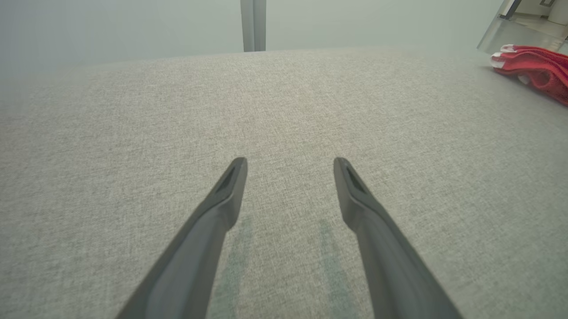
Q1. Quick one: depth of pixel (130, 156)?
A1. about 0.161 meters

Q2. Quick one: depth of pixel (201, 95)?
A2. about 0.225 meters

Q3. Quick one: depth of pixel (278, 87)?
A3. about 0.244 meters

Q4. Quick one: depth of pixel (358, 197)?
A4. about 0.081 meters

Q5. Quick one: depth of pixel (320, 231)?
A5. about 0.131 meters

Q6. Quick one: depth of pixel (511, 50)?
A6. about 0.323 meters

